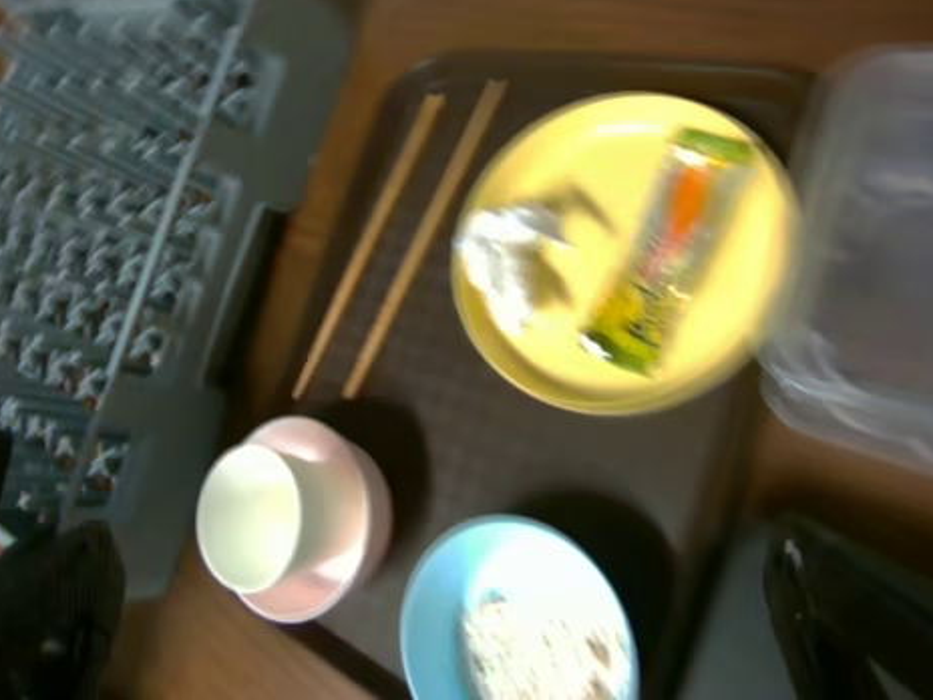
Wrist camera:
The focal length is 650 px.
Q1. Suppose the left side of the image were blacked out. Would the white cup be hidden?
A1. yes

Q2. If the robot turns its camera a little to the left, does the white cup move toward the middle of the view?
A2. yes

